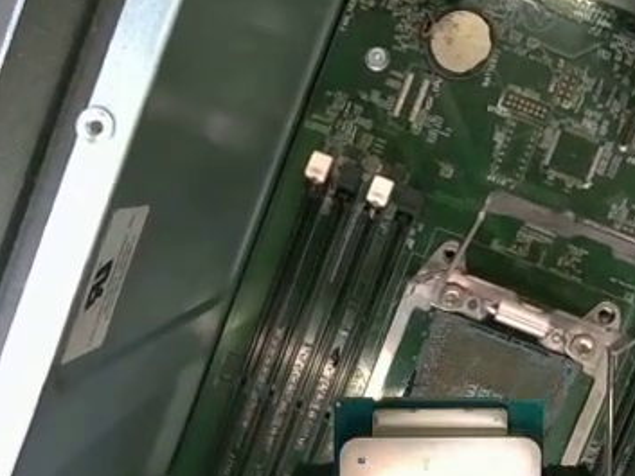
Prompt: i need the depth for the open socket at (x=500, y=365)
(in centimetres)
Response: 23.6cm

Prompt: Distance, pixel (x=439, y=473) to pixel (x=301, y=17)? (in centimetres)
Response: 12.7cm

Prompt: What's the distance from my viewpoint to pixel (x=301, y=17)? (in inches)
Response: 7.9in

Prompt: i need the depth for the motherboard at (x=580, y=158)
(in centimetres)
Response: 22.9cm

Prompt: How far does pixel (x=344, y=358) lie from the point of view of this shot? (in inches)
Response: 9.6in

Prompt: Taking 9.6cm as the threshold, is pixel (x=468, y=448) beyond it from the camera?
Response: Yes

